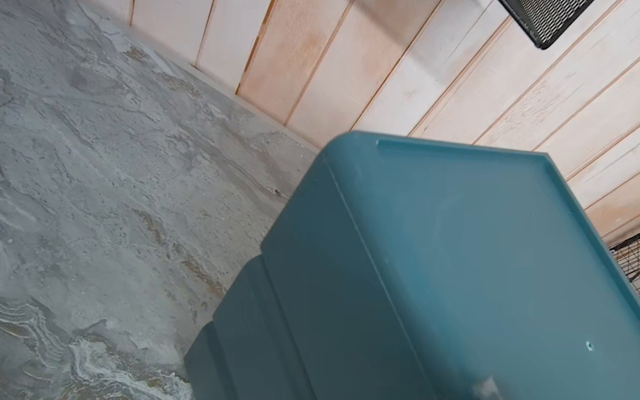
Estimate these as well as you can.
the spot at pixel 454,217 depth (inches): 5.1
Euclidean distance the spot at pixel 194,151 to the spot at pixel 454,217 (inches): 12.0
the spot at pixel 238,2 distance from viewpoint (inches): 16.7
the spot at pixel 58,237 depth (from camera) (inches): 11.2
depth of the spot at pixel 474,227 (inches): 5.2
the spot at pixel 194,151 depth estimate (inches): 15.0
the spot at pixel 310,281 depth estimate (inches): 5.2
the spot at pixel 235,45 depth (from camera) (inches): 17.7
